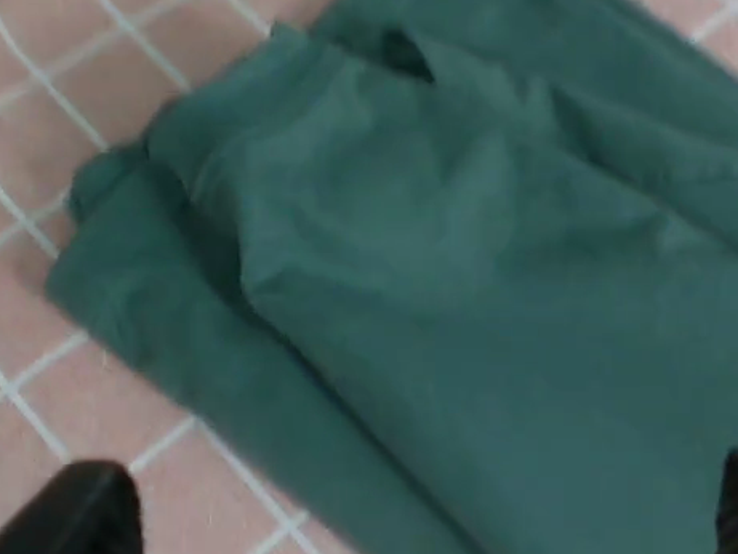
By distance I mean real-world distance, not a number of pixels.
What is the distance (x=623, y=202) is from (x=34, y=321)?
208mm

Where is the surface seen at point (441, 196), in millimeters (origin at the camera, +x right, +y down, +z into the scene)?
(25, -28, 498)

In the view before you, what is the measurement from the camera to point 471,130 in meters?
0.515

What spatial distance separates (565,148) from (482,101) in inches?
1.39

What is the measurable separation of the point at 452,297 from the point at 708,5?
199 mm

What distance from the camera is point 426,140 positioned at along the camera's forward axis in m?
0.509

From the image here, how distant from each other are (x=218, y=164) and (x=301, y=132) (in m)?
0.032

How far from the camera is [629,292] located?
1.600 ft

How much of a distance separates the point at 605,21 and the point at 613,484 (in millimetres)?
206

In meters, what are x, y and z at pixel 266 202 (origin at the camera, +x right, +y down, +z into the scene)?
(-0.034, -0.024, 0.474)

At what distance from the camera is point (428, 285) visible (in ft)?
1.595

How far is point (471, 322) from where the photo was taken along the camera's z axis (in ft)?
1.583

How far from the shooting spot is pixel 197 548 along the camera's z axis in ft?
1.533

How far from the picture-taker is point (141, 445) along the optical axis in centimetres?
48.5

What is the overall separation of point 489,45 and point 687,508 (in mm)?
208

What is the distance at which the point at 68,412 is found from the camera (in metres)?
0.489

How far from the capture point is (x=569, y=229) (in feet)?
1.637

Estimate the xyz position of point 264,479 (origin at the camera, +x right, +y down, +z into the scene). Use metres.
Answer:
(-0.034, 0.066, 0.481)

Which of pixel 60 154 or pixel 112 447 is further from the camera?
pixel 60 154
